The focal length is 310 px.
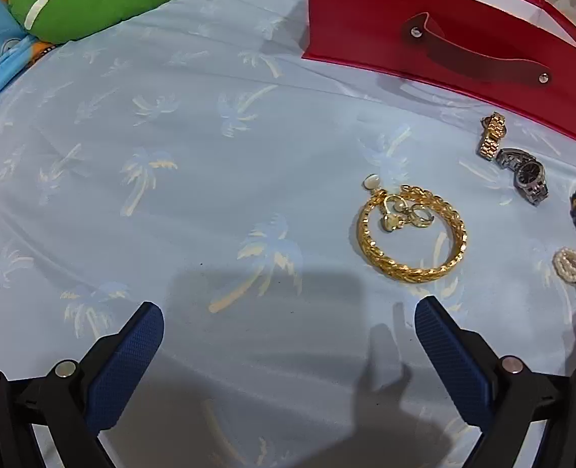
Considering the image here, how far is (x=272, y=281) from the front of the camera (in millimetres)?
143

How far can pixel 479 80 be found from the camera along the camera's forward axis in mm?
211

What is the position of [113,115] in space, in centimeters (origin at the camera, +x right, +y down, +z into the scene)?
(-14.8, -9.8, 21.9)

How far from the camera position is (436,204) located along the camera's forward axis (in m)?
0.162

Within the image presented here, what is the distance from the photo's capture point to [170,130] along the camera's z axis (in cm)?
20.3

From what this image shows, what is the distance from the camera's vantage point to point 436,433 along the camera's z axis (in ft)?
0.333

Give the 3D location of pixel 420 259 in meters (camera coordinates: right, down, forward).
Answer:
(0.067, 0.013, 0.147)

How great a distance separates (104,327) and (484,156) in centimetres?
25.8

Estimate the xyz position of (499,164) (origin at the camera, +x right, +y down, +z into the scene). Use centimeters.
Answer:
(15.3, -4.7, 18.3)

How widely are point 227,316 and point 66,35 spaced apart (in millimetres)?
539

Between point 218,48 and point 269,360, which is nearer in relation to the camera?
point 269,360

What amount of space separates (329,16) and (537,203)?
222mm

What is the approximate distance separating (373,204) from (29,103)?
0.397 meters

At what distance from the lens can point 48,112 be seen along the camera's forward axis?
0.772 ft

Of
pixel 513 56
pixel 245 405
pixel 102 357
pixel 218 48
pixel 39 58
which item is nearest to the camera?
pixel 102 357

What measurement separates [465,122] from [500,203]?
3.24 inches

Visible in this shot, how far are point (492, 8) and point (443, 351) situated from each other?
248 millimetres

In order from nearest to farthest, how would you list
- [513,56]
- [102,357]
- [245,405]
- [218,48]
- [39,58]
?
1. [102,357]
2. [245,405]
3. [513,56]
4. [218,48]
5. [39,58]

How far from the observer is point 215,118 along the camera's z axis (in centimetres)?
20.7

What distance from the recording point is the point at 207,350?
126 mm

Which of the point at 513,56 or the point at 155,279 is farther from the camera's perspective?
the point at 513,56

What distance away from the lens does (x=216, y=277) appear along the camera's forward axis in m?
0.144

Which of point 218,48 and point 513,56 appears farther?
point 218,48
